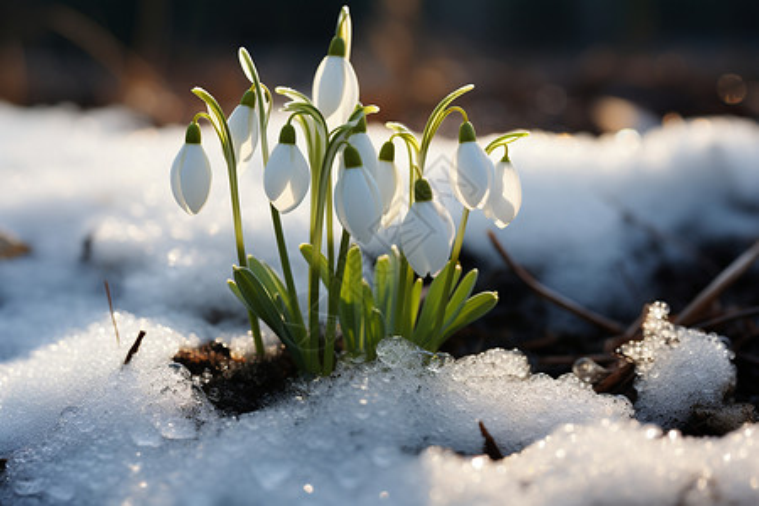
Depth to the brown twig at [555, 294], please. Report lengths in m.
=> Roughly 0.389 metres
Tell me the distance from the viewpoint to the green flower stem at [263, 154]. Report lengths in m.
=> Roughly 0.316 metres
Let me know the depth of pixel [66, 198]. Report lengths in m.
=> Roughly 0.479 metres
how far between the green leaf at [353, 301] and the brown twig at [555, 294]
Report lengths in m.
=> Roughly 0.091 metres
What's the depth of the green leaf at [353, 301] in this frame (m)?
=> Roughly 0.328 metres
